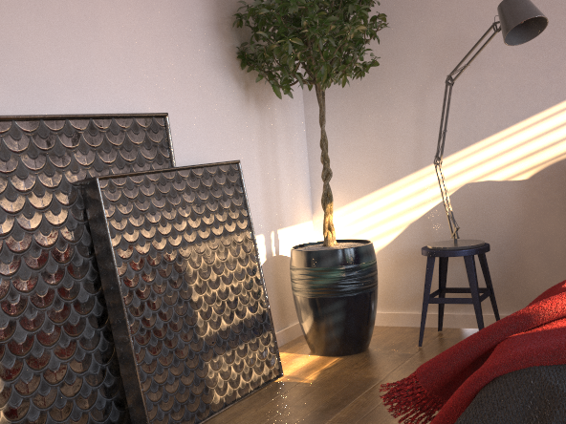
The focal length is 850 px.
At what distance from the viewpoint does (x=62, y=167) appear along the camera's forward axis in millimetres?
2956

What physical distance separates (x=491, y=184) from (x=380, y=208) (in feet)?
2.03

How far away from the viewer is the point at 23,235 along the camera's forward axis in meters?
2.75

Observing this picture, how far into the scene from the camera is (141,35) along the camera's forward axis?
356cm

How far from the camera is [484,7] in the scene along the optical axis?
4.39 metres

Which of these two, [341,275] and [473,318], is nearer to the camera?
[341,275]

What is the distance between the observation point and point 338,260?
4.09 metres

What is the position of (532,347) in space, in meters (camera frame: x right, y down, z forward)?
(0.66, 0.36, 2.28)

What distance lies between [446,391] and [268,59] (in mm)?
1986

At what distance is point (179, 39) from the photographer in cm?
381

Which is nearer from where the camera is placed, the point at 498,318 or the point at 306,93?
the point at 498,318

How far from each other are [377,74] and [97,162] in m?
2.05

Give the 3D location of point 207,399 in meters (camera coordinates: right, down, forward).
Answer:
(-0.30, 0.76, 3.37)

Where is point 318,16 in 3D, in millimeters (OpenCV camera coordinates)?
(164, -909, 4020)

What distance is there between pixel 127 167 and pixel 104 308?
1.88 feet

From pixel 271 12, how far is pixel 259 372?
1623mm

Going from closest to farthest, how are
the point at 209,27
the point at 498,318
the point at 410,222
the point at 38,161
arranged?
the point at 38,161 < the point at 209,27 < the point at 498,318 < the point at 410,222

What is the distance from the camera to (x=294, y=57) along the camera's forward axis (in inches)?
158

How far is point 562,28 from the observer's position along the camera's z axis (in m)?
4.23

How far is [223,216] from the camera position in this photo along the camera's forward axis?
3.71m

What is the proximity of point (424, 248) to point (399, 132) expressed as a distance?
2.36 feet

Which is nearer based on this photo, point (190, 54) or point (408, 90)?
point (190, 54)

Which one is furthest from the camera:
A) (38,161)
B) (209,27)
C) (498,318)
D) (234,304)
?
(498,318)
